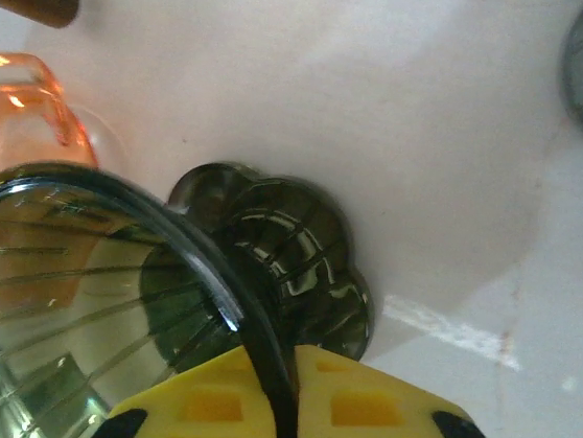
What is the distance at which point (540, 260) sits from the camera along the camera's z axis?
125mm

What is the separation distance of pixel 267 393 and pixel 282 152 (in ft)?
0.32

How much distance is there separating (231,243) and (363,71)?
0.07m

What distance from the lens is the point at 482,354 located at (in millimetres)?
137

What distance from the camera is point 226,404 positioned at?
0.228ft

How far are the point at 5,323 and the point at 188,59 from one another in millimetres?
107

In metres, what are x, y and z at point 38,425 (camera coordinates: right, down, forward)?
(-0.073, 0.059, 0.115)

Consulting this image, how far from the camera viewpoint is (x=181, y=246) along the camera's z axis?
6.7cm

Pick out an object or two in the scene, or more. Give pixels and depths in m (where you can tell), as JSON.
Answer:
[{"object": "jug", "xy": [3, 101]}, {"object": "dripper", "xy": [285, 259], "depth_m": 0.134}]

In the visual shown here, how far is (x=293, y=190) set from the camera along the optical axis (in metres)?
0.14

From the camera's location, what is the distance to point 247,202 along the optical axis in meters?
0.14

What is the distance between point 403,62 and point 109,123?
4.84 inches

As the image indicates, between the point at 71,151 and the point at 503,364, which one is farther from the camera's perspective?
the point at 71,151

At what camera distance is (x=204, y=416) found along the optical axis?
6.9 centimetres

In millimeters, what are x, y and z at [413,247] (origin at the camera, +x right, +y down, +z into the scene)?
(41, 9, 138)

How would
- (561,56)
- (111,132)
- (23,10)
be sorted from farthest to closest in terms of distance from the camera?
(111,132), (23,10), (561,56)

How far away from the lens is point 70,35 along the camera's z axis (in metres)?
0.17
